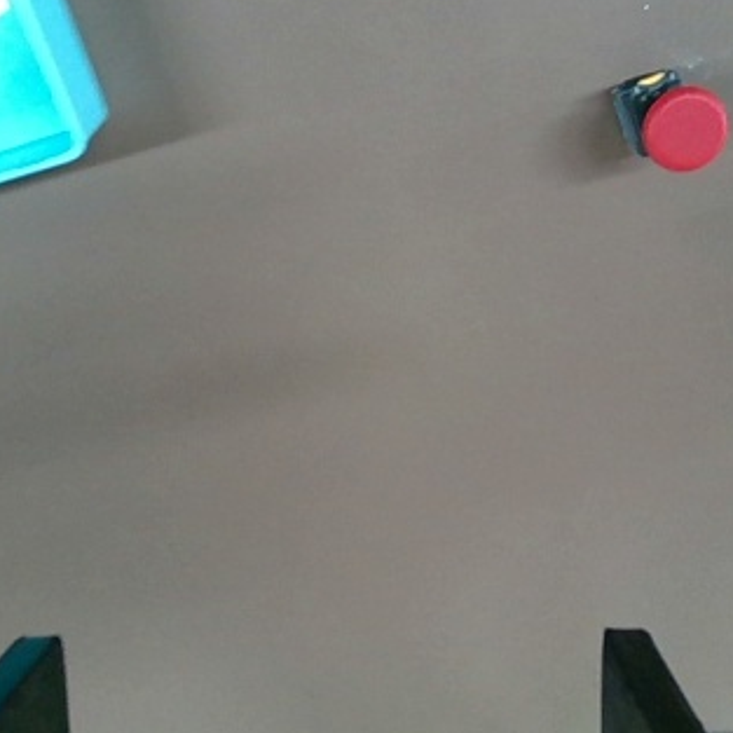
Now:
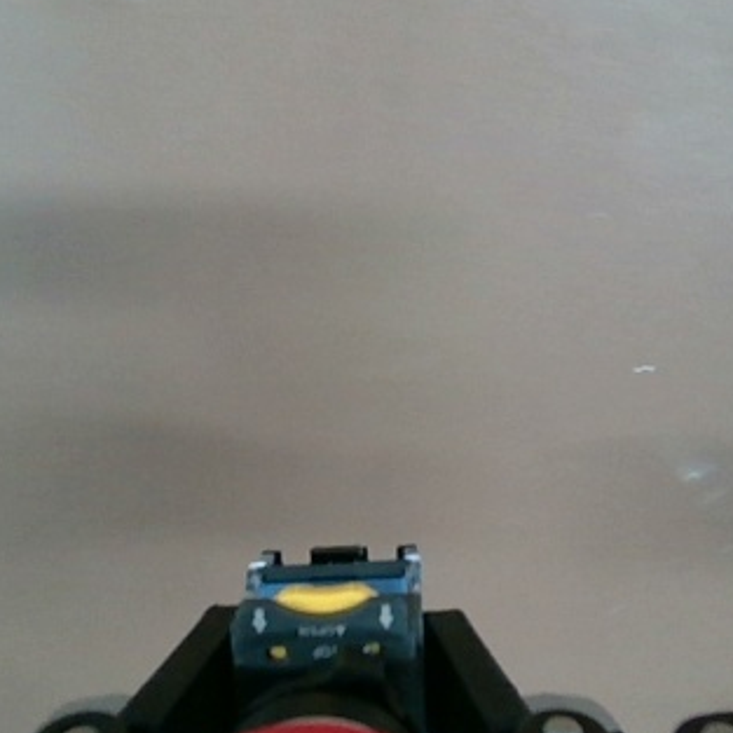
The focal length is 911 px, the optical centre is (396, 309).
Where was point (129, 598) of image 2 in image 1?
[374, 241]
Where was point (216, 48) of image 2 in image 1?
out of view
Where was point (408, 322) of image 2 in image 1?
[498, 18]
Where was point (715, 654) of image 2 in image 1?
[731, 176]
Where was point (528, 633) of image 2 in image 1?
[616, 194]
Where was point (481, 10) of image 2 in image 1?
out of view
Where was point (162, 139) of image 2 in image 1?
out of view
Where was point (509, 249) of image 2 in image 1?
out of view
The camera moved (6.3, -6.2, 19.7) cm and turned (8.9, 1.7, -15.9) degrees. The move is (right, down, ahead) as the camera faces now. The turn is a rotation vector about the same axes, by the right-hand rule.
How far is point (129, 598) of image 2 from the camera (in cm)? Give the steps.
Same point in image 1: (374, 241)
Lens distortion: small
Without the rotation = (374, 241) rotated by (-8.9, -1.7, 15.9) degrees = (347, 374)
Disparity in y = 374 - 598 = -224 px
Pixels from centre = 374 - 309 = 65 px
Depth = (focal length * move down - pixels from centre * move ahead) / disparity = (911 * (-6.2) - 65 * 19.7) / (-224) = (-5648.2 - 1280.5) / (-224) = -6928.7 / (-224) = 30.9 cm
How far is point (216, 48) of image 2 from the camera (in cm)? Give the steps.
Same point in image 1: out of view, so can't triangulate
Depth by eye: about 27.1 cm
